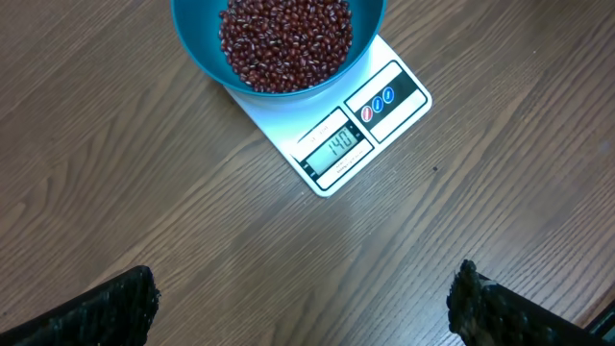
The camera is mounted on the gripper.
Work out which of the bean-filled blue bowl @ (192, 38) and the spot at pixel (34, 47) is closer to the camera.
(A) the bean-filled blue bowl @ (192, 38)
(B) the spot at pixel (34, 47)
(A)
how far is it the spot at pixel (188, 311) to the bean-filled blue bowl @ (192, 38)
(A) 6.4 inches
(B) 10.4 inches
(C) 4.0 inches
(D) 17.0 inches
(B)
Where along the depth axis is the scale @ (385, 96), counting from the camera?
(A) 26.7 inches
(B) 12.3 inches
(C) 57.8 inches
(D) 125.2 inches
(B)
Quick check: how far is the scale @ (385, 96) from the spot at pixel (205, 230)?
(A) 5.4 inches
(B) 9.1 inches
(C) 26.2 inches
(D) 15.5 inches
(B)
For this image, is the spot at pixel (575, 21) less than 10 inches away from the camera?
(A) No
(B) Yes
(A)
distance from camera to the spot at pixel (188, 311)?
(A) 118.8 inches
(B) 26.8 inches
(C) 56.4 inches
(D) 12.7 inches
(D)
What is the Euclidean distance between the spot at pixel (351, 94) and the spot at pixel (568, 49)?
(A) 13.4 inches
(B) 9.4 inches
(B)
What's the camera's distance to the spot at pixel (351, 94)?
(A) 6.0 inches
(B) 12.3 inches
(B)
